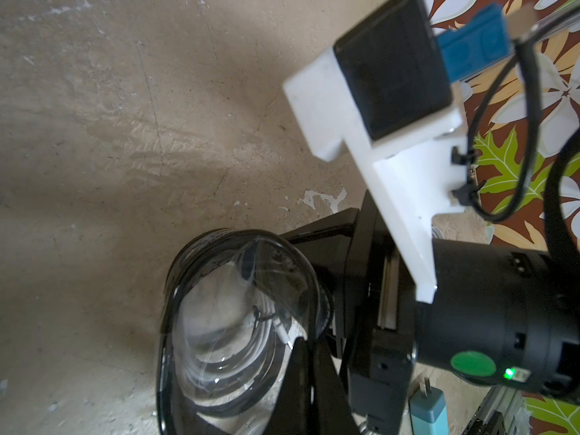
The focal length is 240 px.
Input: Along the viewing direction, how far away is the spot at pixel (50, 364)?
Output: 11.8 centimeters.
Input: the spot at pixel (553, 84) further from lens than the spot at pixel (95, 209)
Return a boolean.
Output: True
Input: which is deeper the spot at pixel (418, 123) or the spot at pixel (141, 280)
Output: The spot at pixel (141, 280).
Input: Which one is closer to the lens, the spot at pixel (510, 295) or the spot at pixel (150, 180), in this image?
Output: The spot at pixel (510, 295).
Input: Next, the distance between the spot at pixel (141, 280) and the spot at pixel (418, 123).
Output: 15.1 centimeters.
